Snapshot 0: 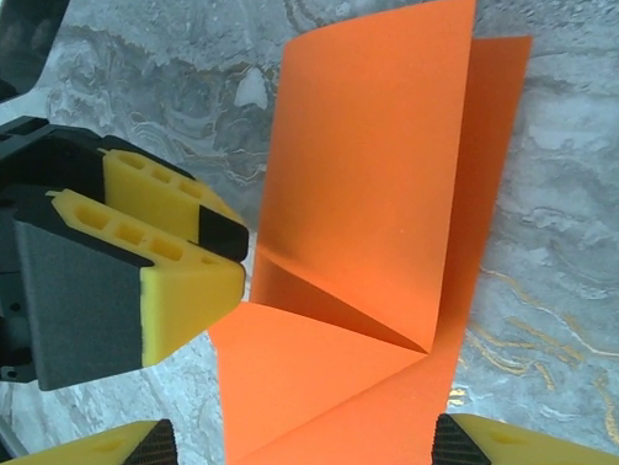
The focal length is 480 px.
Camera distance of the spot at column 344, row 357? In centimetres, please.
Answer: around 16.6 centimetres
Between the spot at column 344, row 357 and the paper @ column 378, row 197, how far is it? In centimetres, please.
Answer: around 5.7 centimetres
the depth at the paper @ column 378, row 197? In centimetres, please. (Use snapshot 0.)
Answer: around 15.9 centimetres
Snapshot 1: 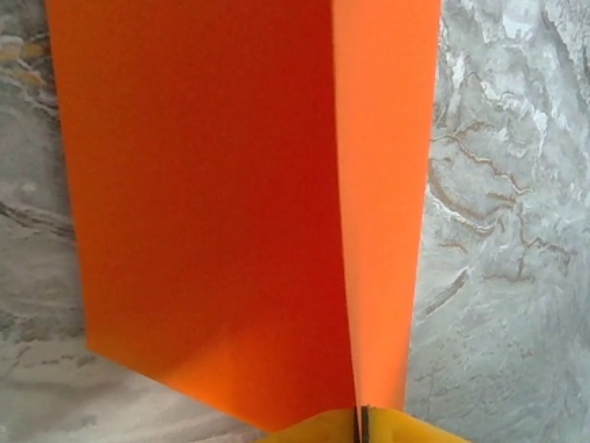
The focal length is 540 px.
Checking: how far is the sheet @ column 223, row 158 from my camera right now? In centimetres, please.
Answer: around 7.7 centimetres
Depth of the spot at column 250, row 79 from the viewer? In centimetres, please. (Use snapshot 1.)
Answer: around 7.2 centimetres
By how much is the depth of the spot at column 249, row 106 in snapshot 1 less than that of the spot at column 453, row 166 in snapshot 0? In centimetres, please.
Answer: 6.6 centimetres
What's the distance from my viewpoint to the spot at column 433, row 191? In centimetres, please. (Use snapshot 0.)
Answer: around 14.4 centimetres
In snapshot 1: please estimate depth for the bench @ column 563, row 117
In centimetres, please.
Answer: around 20.3 centimetres
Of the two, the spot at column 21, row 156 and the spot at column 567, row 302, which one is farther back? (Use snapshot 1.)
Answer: the spot at column 567, row 302
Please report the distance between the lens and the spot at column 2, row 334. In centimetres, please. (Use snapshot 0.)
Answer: around 14.9 centimetres
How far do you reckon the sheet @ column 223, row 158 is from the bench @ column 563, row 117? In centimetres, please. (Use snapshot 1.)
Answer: around 17.5 centimetres
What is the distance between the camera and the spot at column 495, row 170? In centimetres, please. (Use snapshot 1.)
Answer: around 17.7 centimetres
